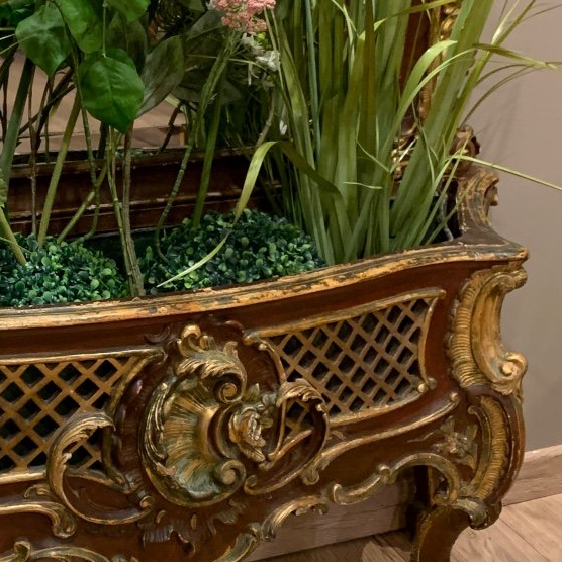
Width across the carved central medallion at (223, 424), please.
A: 0.6 feet B: 1.3 feet C: 0.3 feet D: 0.1 feet
A
